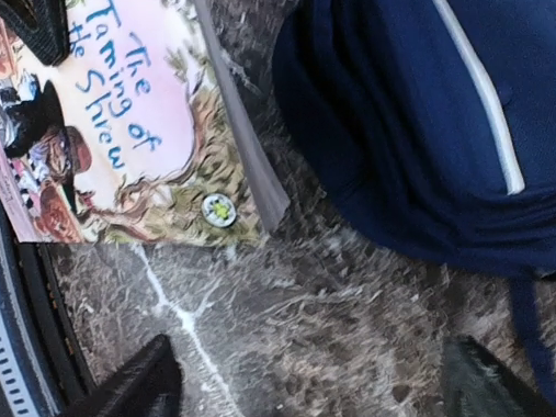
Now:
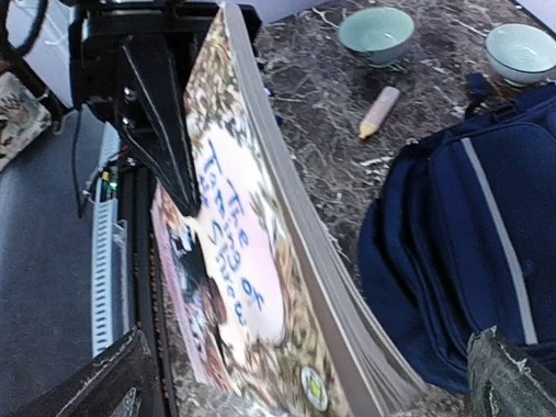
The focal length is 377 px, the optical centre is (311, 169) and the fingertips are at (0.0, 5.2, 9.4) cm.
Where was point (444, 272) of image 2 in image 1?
[395, 95]
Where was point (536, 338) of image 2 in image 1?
[521, 182]
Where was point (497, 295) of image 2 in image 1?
[470, 126]
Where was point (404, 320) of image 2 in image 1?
[343, 162]
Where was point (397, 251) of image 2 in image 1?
[331, 69]
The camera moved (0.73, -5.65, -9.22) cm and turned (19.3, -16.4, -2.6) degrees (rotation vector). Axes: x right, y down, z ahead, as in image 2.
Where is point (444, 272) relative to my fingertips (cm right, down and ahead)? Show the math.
Same point in image 1: (395, 95)
Lens distortion: too large to triangulate
Depth by eye ≈ 31.7 cm
Right of the camera ≈ 12.0 cm
Down from the camera ≈ 9.3 cm
Offset = (right, down, depth) − fingertips = (12.0, 9.3, 31.7) − (0.0, 5.2, 9.4) = (12.0, 4.1, 22.3) cm
Between the fingers? no
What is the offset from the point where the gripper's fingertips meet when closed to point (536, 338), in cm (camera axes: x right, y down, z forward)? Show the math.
Same point in image 1: (521, 182)
Lens distortion: too large to triangulate
Depth by eye ≈ 25.2 cm
Right of the camera ≈ 18.7 cm
Down from the camera ≈ 14.0 cm
Offset = (right, down, depth) − fingertips = (18.7, 14.0, 25.2) − (0.0, 5.2, 9.4) = (18.7, 8.8, 15.8) cm
Between the fingers? no
